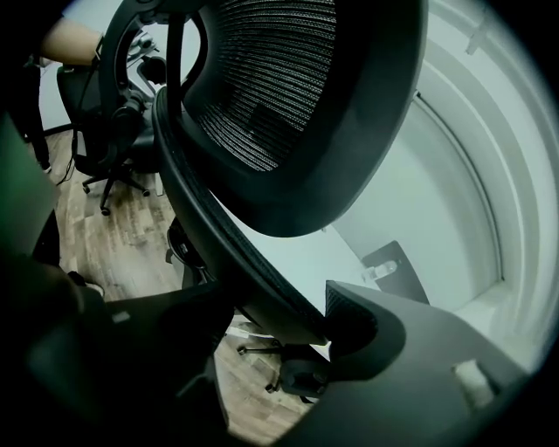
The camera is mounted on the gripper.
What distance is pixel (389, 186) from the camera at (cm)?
In camera coordinates, pixel (389, 186) has a depth of 69.1 centimeters.
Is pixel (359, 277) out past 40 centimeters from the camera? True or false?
true
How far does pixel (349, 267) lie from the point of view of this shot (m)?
Looking through the camera, pixel (349, 267) is about 0.646 meters away.
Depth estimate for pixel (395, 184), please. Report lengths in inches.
Relative to the camera, pixel (395, 184) sits at a depth of 26.4 inches.
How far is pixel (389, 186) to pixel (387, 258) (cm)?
Measured in 3D, the distance from pixel (389, 186) to pixel (387, 258) is 45.4 centimeters.
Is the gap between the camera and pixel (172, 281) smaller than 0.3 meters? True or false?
false
